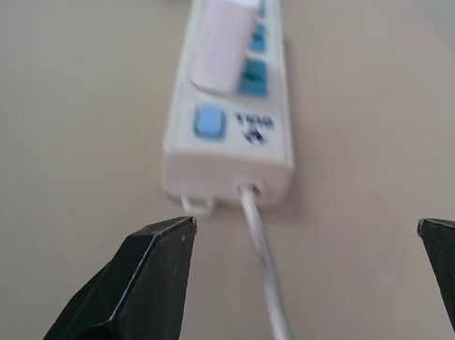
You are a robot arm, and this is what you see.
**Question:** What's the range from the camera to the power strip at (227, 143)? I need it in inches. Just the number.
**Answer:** 6.6

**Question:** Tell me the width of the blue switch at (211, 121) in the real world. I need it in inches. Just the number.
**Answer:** 0.6

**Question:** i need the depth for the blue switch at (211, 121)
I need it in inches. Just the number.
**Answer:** 6.7

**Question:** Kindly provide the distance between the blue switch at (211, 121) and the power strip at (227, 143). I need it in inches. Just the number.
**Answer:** 0.5

